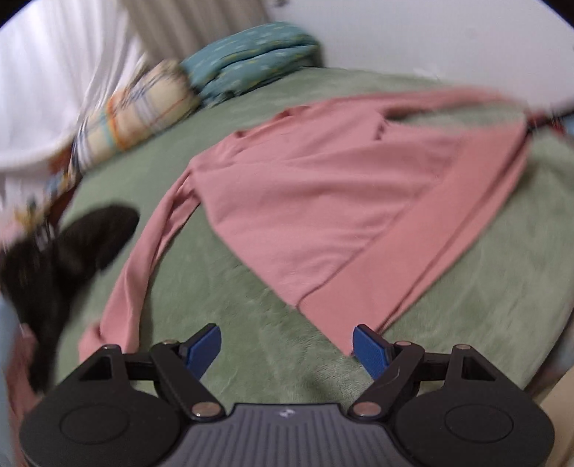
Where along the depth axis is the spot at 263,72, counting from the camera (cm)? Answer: Somewhere near 118 cm.
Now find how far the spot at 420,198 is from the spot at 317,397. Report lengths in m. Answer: About 0.23 m apart.
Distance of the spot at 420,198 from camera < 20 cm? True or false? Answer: False
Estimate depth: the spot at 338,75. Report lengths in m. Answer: About 0.96 m.
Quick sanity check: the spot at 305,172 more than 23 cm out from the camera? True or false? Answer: True
